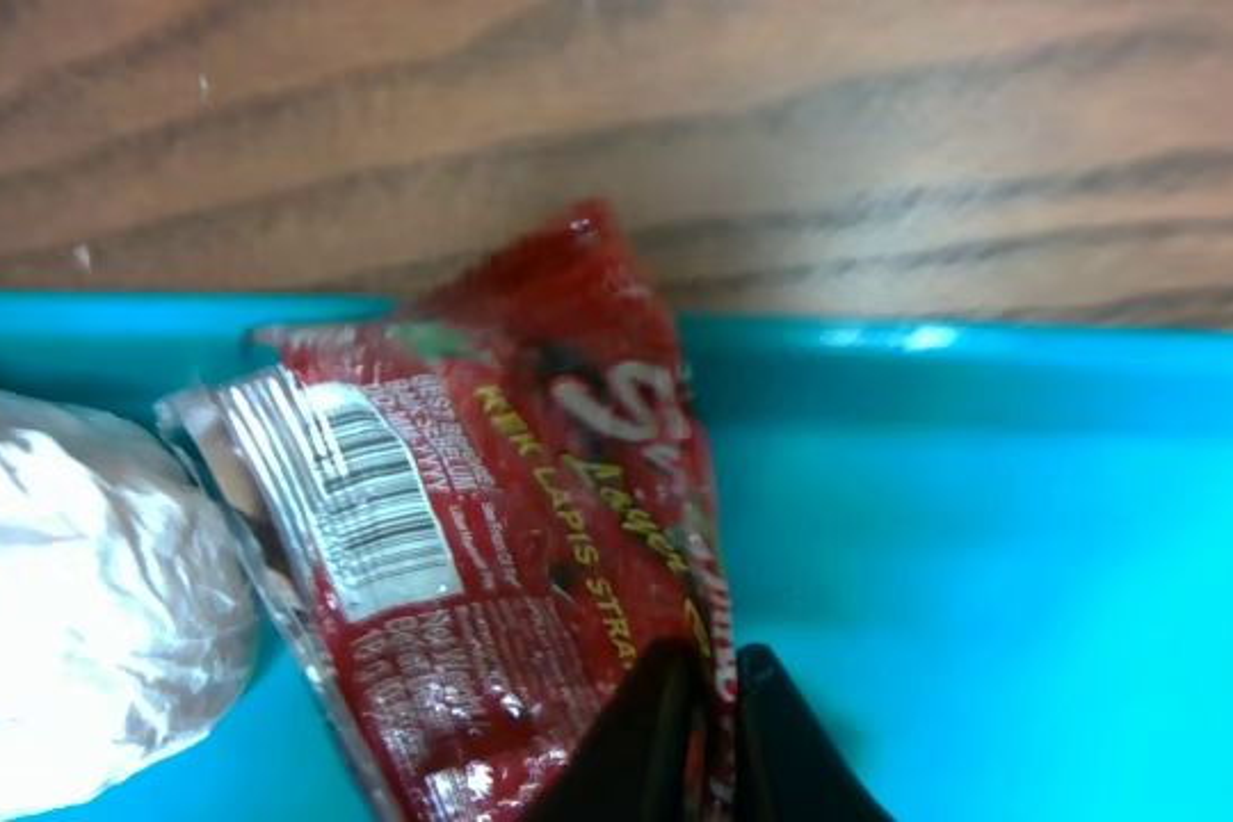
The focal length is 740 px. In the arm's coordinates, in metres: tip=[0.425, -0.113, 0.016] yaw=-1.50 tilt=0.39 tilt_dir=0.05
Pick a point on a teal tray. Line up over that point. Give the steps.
Teal tray: at (1083, 533)
Spot straight below the gripper: (704, 675)
Offset right in the picture ~ 0.059 m
Offset up in the picture ~ 0.015 m
Picture right, in the arm's axes = (cos(yaw), sin(yaw)) = (cos(-1.50), sin(-1.50)) = (0.071, -0.997)
Picture up, in the arm's axes = (-sin(yaw), cos(yaw)) = (0.997, 0.071)
Move = offset right * picture right + offset up * picture up = 0.059 * (0.071, -0.997) + 0.015 * (0.997, 0.071) = (0.019, -0.058) m
Goal = tip + move = (0.425, -0.113) + (0.019, -0.058) = (0.444, -0.171) m
Length of the move = sqrt(0.019**2 + (-0.058)**2) = 0.061 m
Lined up before the move (within 0.02 m)? 0.061 >= 0.02, so no
